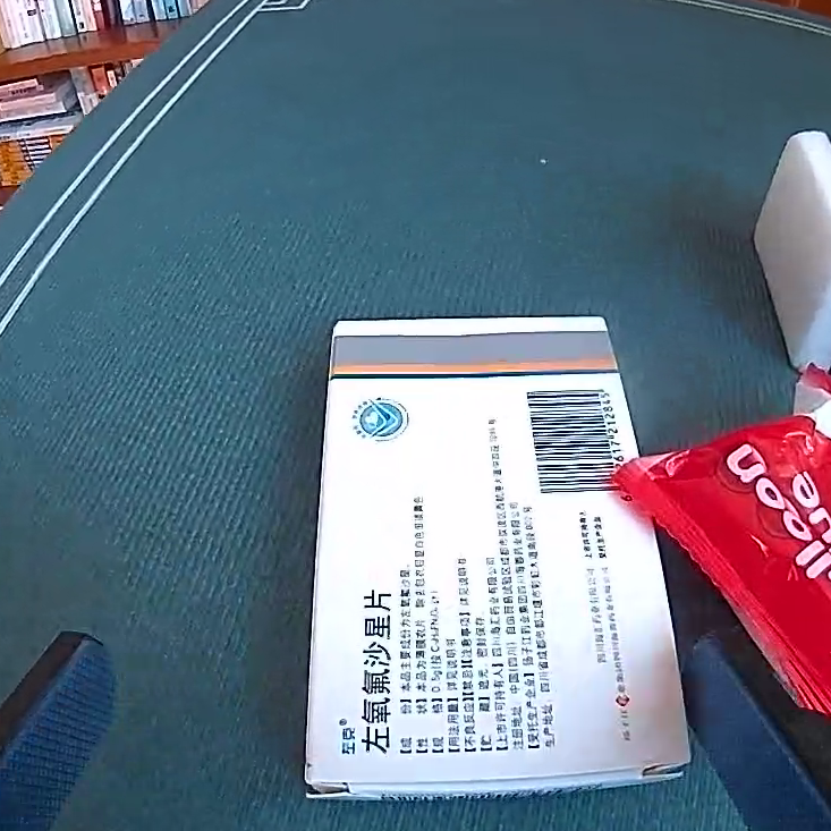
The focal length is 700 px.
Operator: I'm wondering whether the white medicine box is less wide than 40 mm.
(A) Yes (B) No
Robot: (B)
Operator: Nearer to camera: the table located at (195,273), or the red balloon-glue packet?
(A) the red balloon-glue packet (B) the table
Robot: (A)
